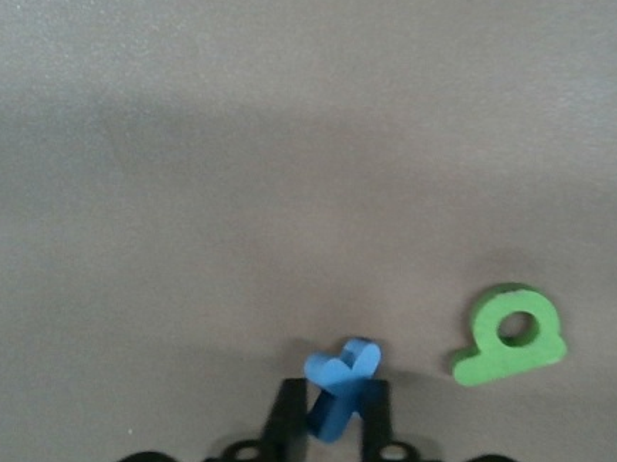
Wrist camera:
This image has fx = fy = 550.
**Could you check if the small blue letter located at 349,367 is closer to the camera than 30 centimetres?**
yes

**If I'm looking through this camera, how far away is the green letter located at 508,334? Reply in plain English.**
The camera is 15.3 centimetres from the green letter located at 508,334.

**I want to know how far the point at 192,202 is from the camera. Reply in plain English.**
16.2 centimetres, roughly.

**How far does the camera sit from the point at 16,111? Reply in plain English.**
16.5 centimetres from the camera.

**What's the camera's distance to the point at 526,324? Reply in plain English.**
That's 15.0 centimetres.

**Please tell me the depth of the point at 358,34 as seen from the camera. Reply in plain English.**
About 14.5 centimetres.

**Estimate the distance from the camera to the point at 77,320. Reply in plain English.**
The depth is 17.5 centimetres.

**In this picture, how far from the camera is the point at 256,171? Reply in plain English.**
Estimated at 15.7 centimetres.

